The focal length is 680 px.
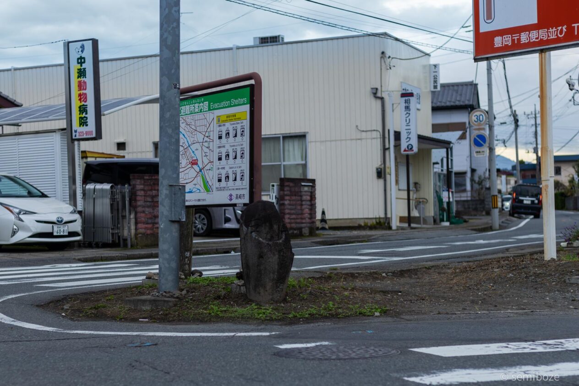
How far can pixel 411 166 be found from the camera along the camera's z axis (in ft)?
97.1

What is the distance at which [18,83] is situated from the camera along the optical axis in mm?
29672

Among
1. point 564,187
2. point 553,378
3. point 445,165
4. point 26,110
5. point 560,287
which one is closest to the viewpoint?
point 553,378

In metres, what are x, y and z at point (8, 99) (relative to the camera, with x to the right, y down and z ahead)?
(-10.19, -3.39, 24.69)

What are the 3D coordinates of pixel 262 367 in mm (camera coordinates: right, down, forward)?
(-178, 1145, 4453)

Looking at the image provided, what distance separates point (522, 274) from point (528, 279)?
0.29 meters

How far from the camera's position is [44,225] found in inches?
572

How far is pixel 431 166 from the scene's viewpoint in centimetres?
3005

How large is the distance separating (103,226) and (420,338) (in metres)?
12.2

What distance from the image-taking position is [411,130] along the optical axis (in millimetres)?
24859

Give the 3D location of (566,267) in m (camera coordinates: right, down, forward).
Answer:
(3.84, 1.03, 9.42)

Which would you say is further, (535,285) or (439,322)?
(535,285)

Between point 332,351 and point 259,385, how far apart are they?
106cm

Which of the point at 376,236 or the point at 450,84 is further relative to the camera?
the point at 450,84

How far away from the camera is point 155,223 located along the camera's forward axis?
55.0ft

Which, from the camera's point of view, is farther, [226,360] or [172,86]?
[172,86]

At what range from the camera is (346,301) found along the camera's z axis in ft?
24.2

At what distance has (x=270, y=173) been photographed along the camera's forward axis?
27.0 meters

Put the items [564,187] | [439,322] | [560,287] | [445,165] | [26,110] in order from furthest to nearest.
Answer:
1. [564,187]
2. [445,165]
3. [26,110]
4. [560,287]
5. [439,322]

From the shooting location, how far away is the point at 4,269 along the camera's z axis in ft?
39.6

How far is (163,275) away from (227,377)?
10.7 feet

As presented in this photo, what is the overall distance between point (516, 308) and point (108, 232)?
1130cm

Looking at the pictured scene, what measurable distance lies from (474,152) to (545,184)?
18.4m
